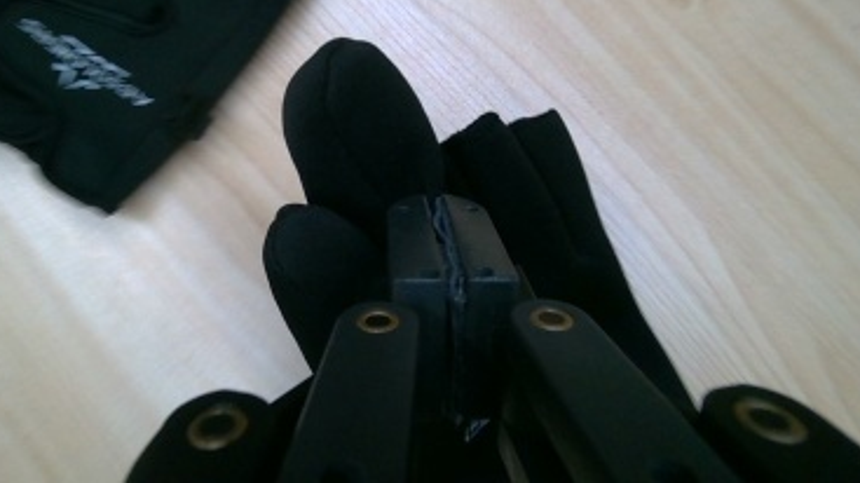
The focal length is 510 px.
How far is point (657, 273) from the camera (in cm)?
19.7
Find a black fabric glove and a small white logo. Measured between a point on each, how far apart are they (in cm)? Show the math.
Black fabric glove: pixel (104, 31), depth ≈ 18.3 cm
Small white logo: pixel (87, 73), depth ≈ 18.1 cm
Gap across the image ≈ 1.6 cm
Depth gap = 18.3 − 18.1 = 0.2 cm
Distance = √(gap across the image² + depth gap²) = √(1.6² + 0.2²) = 1.6 cm
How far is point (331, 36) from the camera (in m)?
0.20
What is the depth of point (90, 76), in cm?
18.1
